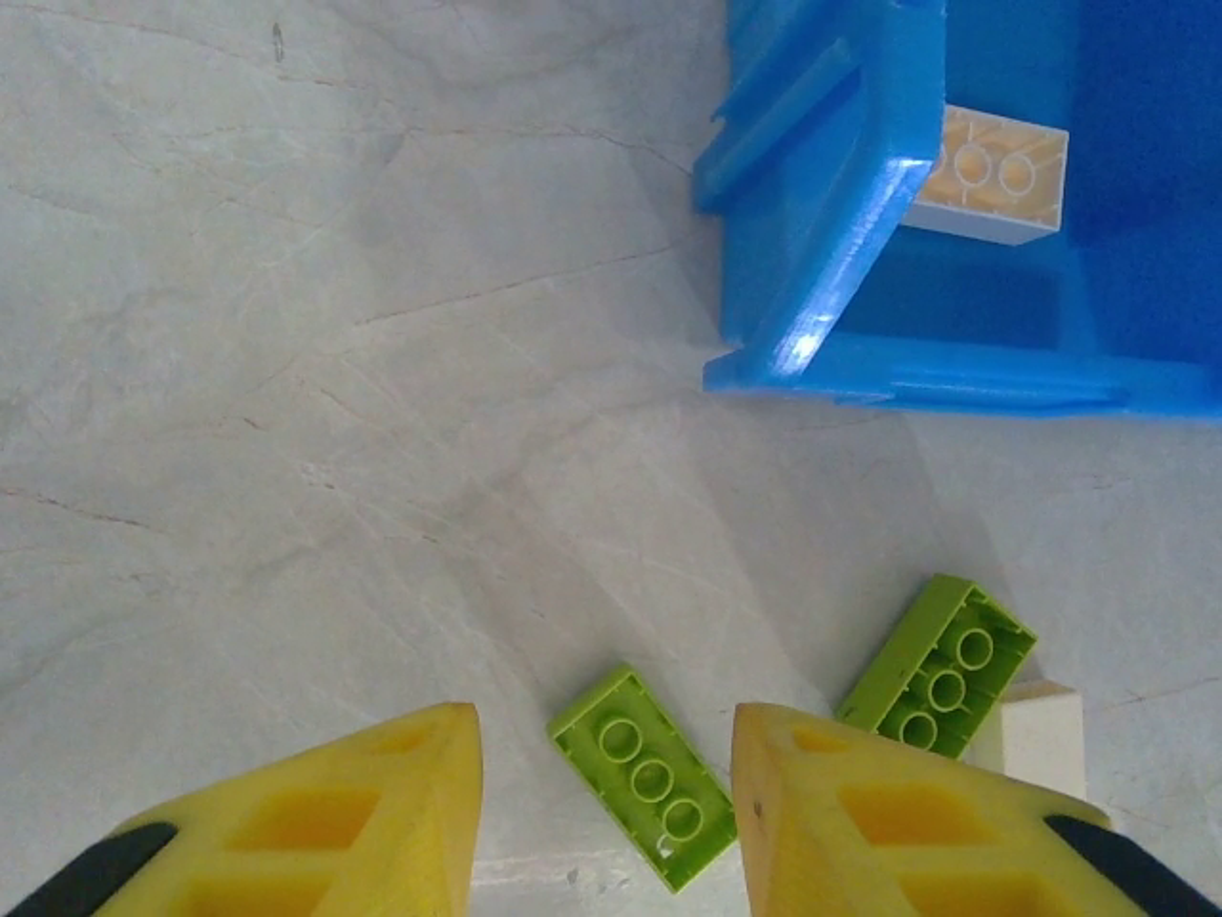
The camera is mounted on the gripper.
Q1. Find the distance between the green lego located at x=617, y=736 and the camera. (Unit: centimetres)
A1. 22.2 cm.

Q2. What's the actual width across the green lego located at x=617, y=736? (Unit: centimetres)
A2. 3.1 cm.

